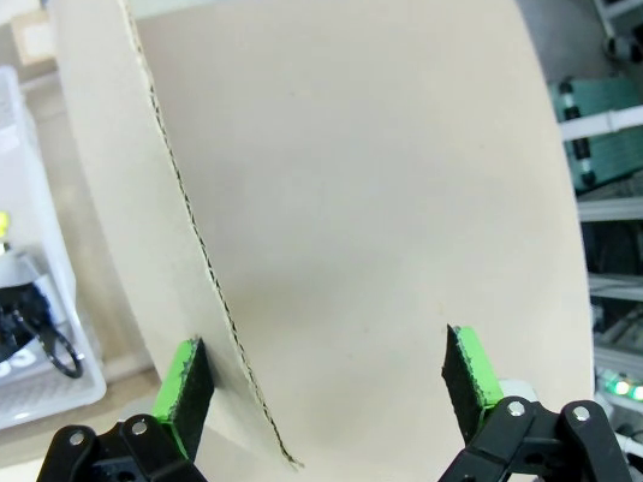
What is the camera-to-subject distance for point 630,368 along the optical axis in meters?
1.122

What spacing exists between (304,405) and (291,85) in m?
0.269

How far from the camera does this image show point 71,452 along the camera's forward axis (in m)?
0.082

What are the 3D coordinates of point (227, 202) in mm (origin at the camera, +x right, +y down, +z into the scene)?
(-72, -30, 333)

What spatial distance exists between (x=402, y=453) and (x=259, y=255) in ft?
0.780

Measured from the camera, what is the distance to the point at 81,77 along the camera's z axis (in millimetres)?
146

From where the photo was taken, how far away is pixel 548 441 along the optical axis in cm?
8.8

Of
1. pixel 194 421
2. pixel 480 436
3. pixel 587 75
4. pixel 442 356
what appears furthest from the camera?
pixel 587 75

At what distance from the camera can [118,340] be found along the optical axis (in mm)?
298

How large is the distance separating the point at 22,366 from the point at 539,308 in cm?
49.7

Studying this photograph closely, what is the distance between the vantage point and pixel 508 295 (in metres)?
0.422

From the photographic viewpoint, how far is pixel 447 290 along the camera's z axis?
39.7cm

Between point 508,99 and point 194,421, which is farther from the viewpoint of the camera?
point 508,99

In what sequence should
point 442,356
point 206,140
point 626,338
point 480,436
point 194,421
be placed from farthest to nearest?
point 626,338 → point 442,356 → point 206,140 → point 194,421 → point 480,436

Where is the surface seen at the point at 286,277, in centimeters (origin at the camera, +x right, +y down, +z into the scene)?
(-2.8, 2.9, 34.9)

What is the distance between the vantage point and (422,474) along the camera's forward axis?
15.60 inches

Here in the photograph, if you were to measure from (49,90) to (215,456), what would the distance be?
325 mm

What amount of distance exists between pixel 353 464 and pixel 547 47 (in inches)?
74.93

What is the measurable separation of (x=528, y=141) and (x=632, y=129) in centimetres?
163.6

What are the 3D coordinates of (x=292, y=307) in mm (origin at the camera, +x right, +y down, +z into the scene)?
(-23, 53, 351)

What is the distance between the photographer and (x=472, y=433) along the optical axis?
0.353 feet

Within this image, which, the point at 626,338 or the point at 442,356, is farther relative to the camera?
the point at 626,338
